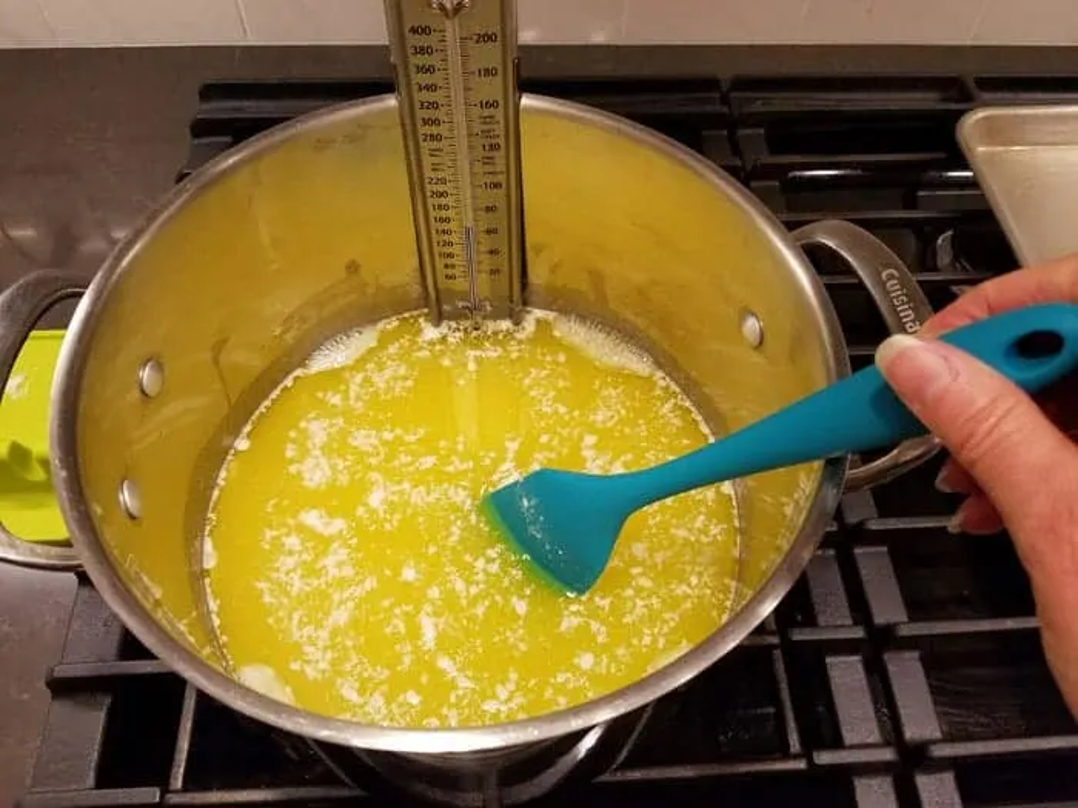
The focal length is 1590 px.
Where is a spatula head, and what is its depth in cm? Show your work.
Position in the image: (559, 524)
Edges: (490, 493), (612, 550)
Span in the image = sqrt((612 - 490)^2 + (550 - 493)^2) = 135 px
True span ≈ 5.1 cm
Distance from the camera = focal length * true span / span in the image = 1590 * 5.1 / 135 = 60.1 cm
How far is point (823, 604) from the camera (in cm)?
57.5
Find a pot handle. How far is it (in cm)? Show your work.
Position in the image: (895, 316)
Edges: (858, 227), (904, 473)
Span in the image = sqrt((904 - 858)^2 + (473 - 227)^2) = 250 px
True span ≈ 8.7 cm
Distance from the camera = focal length * true span / span in the image = 1590 * 8.7 / 250 = 55.3 cm
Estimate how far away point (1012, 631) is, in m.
0.560
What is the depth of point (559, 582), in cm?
61.6
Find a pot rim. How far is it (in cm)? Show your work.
Position in the image: (419, 734)
Edges: (56, 476), (844, 470)
Span in the image = sqrt((844 - 56)^2 + (476 - 470)^2) = 788 px
True span ≈ 24.5 cm
Distance from the camera = focal length * true span / span in the image = 1590 * 24.5 / 788 = 49.4 cm
